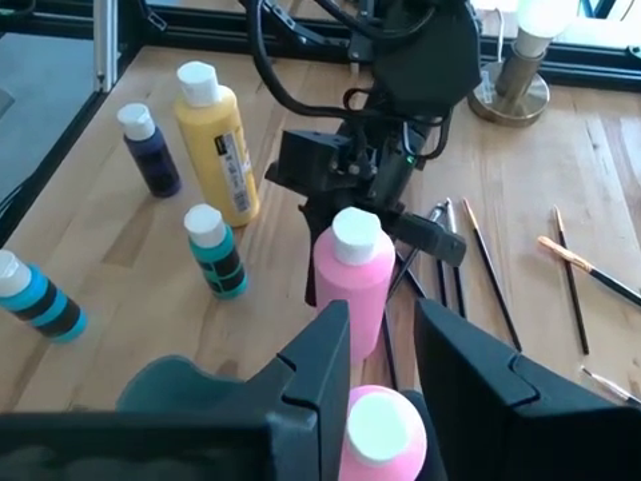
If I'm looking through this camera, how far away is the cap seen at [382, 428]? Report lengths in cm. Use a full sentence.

In this image, the depth of the cap seen at [382, 428] is roughly 18 cm.

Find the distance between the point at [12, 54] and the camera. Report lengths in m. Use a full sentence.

The camera sees the point at [12, 54] at a depth of 0.72 m.

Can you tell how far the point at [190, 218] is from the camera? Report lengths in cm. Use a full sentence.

The range from the camera to the point at [190, 218] is 33 cm.

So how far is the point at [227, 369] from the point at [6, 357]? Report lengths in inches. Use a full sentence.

The estimated distance from the point at [6, 357] to the point at [227, 369] is 7 in.

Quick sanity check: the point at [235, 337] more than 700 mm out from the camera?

No.

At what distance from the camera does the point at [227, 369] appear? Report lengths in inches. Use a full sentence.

Seen from the camera, the point at [227, 369] lies at a depth of 14 in.

